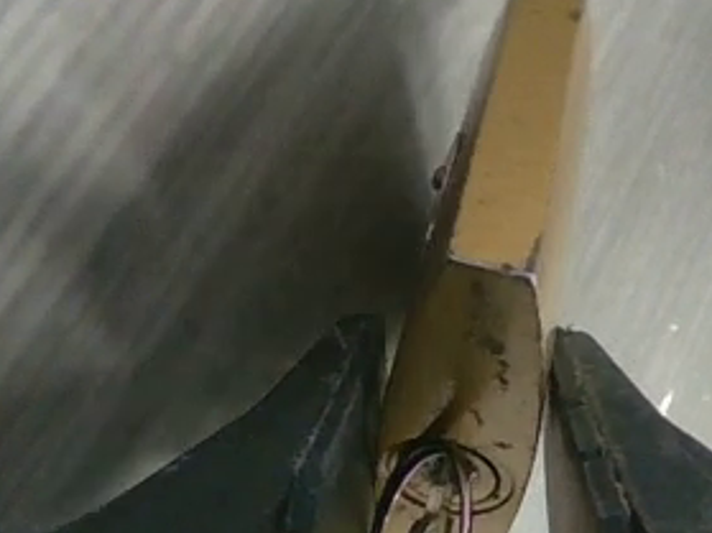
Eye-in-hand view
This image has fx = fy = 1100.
Prompt: Estimate how far from the lens the surface at (496,478) is. In cm, please.
Response: 12 cm

Prompt: How far is the surface at (236,279) from where the picture was taken (cm)?
Response: 13 cm

Prompt: Can you tell how far the surface at (236,167) is from the camera (cm)?
Response: 13 cm

Prompt: Find the distance between the surface at (486,348) and the camera. In cm, please.
Response: 12 cm

Prompt: i need the depth for the surface at (376,31)
In cm, please.
Response: 14 cm

Prompt: From this vantage point, how far off is the surface at (90,128) (cm)?
Response: 11 cm

